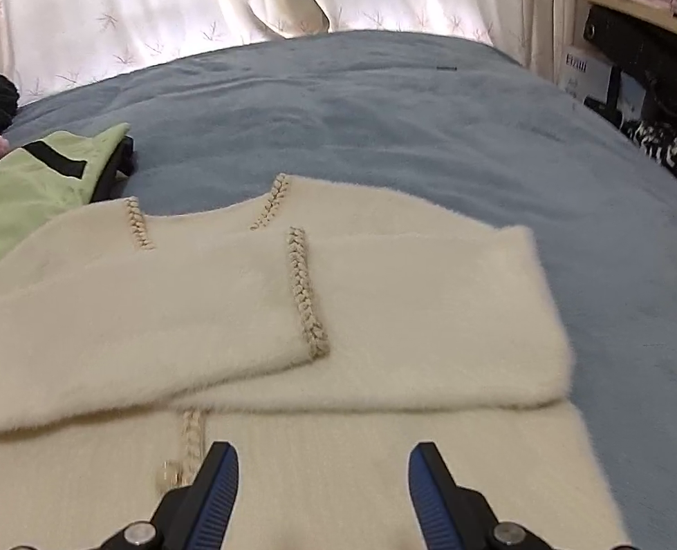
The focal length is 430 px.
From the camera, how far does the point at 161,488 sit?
210 mm

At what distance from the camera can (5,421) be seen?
0.229 metres

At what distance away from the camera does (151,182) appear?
1.669 feet

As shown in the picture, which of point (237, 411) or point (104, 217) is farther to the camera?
point (104, 217)

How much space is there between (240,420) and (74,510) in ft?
0.418

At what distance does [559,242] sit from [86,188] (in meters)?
0.533

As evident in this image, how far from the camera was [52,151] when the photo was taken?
525 millimetres

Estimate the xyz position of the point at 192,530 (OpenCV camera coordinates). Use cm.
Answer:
(-3.0, 5.1, 7.0)

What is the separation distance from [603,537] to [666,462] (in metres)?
0.085

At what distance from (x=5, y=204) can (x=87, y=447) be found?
0.420m

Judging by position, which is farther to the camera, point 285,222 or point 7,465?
point 285,222

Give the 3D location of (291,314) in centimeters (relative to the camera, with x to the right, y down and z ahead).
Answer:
(-3.3, 2.8, 29.6)

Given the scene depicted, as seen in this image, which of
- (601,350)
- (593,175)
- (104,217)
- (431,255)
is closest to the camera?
(601,350)

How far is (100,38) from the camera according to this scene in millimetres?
980

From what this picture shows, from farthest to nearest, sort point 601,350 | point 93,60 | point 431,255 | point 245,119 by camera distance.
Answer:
point 93,60 > point 245,119 > point 431,255 > point 601,350

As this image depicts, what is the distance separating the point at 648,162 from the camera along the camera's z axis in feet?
1.779

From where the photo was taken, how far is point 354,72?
30.87 inches

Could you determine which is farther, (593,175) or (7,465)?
(593,175)

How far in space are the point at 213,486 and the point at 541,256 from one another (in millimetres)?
373

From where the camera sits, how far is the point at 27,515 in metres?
0.187

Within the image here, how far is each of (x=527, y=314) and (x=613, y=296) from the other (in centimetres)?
12.0

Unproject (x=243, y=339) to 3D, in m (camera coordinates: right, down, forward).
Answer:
(-0.065, 0.043, 0.281)

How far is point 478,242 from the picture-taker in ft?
1.225
